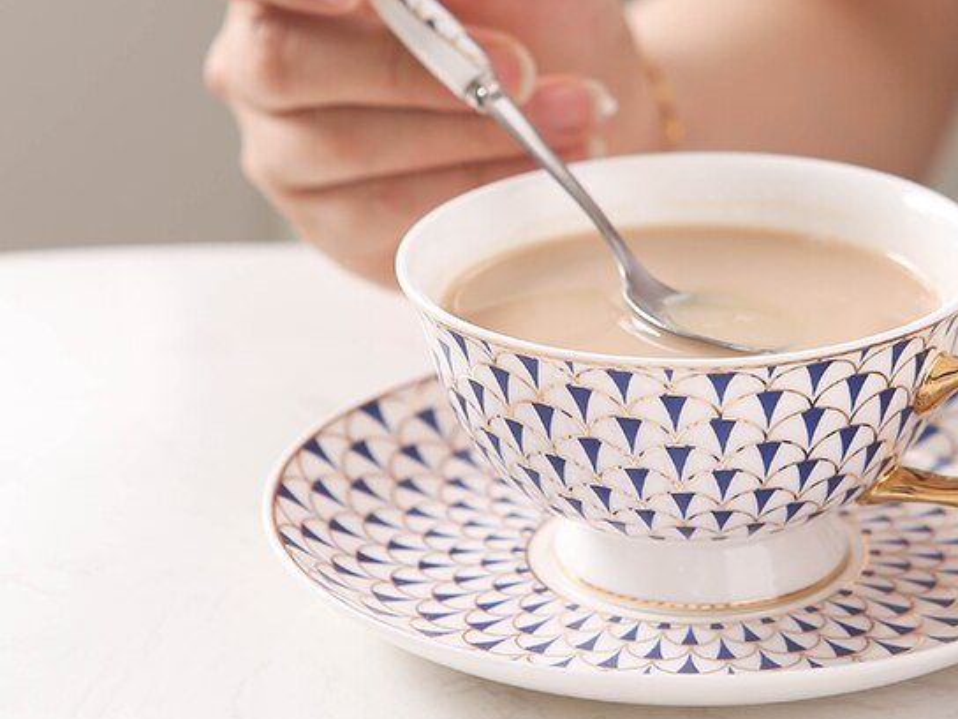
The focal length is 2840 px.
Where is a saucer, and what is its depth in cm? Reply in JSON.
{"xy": [527, 631], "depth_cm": 46.3}
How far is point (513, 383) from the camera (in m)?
0.454
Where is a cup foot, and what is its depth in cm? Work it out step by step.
Position in the image: (698, 570)
Endpoints: (532, 570), (863, 566)
Span in pixels = √((863 - 532)² + (570 - 566)²) = 331 px
Real span ≈ 5.5 cm
Distance = focal length × real span / span in pixels = 2840 × 5.5 / 331 = 47.2 cm
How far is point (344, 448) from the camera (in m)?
0.517
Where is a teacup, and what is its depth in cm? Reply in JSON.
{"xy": [714, 423], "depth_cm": 44.5}
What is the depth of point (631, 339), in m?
0.486
